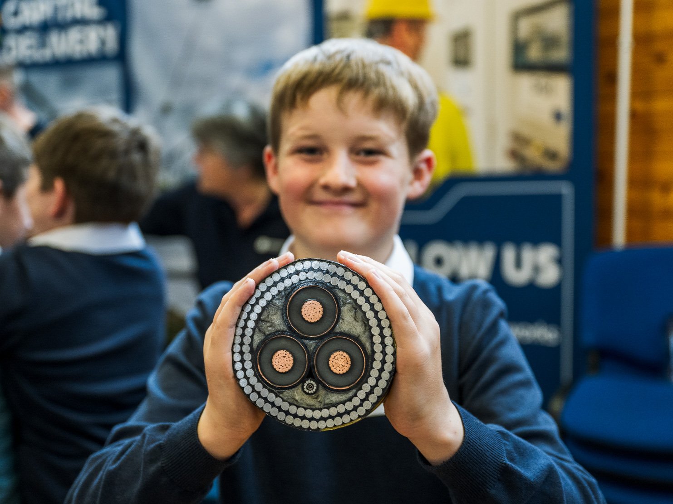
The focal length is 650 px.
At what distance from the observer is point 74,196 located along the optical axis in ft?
4.70

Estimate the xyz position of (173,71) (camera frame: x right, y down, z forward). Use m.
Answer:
(-0.85, -0.94, 3.38)

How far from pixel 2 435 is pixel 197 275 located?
1.35 metres

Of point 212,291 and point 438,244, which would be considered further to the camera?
point 438,244

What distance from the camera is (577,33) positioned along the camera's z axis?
2.26 meters

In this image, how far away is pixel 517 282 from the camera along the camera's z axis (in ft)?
7.91

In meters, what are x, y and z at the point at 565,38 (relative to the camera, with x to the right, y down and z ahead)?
(0.81, -0.76, 2.29)

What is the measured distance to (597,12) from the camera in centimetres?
226

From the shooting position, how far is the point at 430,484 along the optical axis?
2.84 ft

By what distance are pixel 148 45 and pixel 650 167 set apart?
8.28ft

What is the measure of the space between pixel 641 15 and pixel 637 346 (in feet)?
3.88

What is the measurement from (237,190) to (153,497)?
180cm

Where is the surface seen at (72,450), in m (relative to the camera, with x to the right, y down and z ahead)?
(-0.52, 0.40, 1.29)

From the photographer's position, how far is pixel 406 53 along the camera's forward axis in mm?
2557

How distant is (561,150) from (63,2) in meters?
2.91

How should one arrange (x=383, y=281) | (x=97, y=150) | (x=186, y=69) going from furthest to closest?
(x=186, y=69)
(x=97, y=150)
(x=383, y=281)

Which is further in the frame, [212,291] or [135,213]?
[135,213]

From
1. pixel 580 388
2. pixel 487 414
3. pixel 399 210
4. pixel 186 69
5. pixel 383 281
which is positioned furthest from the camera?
pixel 186 69

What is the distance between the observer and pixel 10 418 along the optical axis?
129 centimetres

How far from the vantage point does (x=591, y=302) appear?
206 cm

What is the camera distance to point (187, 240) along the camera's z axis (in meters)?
3.43

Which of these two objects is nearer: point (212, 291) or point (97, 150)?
point (212, 291)

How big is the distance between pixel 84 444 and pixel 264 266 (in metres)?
0.88
